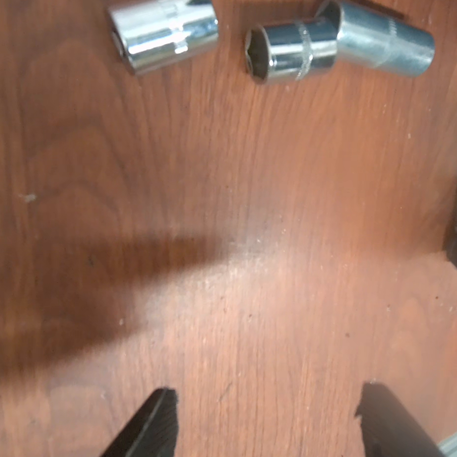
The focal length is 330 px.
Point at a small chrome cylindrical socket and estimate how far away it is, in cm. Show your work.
Position in the image: (163, 27)
Edge pixels: (115, 44), (214, 12)
Size in pixels = √((214 − 115)² + (44 − 12)²) = 104 px
Real size ≈ 2.6 cm
Distance = focal length × real size / size in pixels = 330 × 2.6 / 104 = 8.2 cm
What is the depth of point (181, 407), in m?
0.13
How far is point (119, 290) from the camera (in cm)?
10.9
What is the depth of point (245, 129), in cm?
11.7
